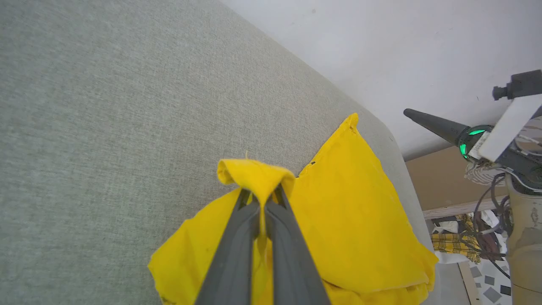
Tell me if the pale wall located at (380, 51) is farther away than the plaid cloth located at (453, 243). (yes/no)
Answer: No
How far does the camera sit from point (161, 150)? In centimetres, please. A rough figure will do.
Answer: Around 15 cm
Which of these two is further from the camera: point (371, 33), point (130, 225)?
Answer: Point (371, 33)
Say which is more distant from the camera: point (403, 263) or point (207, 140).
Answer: Point (403, 263)
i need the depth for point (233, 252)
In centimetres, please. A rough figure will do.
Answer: Around 6 cm
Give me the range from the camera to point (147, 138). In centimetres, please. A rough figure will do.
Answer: Around 15 cm
